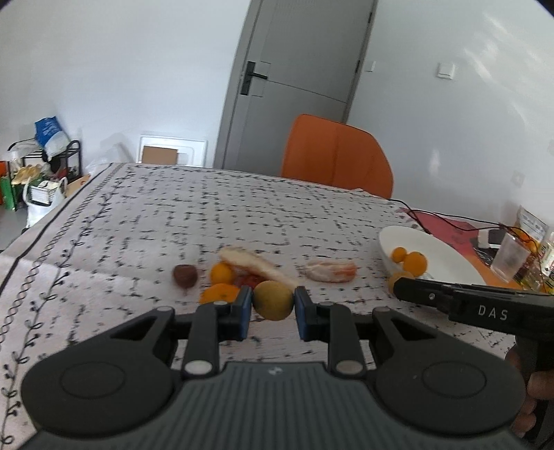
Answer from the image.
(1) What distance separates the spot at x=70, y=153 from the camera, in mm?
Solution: approximately 1231 mm
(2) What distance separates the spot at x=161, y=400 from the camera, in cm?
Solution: approximately 4.4 cm
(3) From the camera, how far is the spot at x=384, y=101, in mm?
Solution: approximately 1324 mm
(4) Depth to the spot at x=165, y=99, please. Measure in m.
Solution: approximately 1.398 m
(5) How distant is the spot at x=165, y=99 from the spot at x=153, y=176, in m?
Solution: approximately 1.310 m
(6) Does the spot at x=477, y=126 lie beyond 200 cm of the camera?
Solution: nope
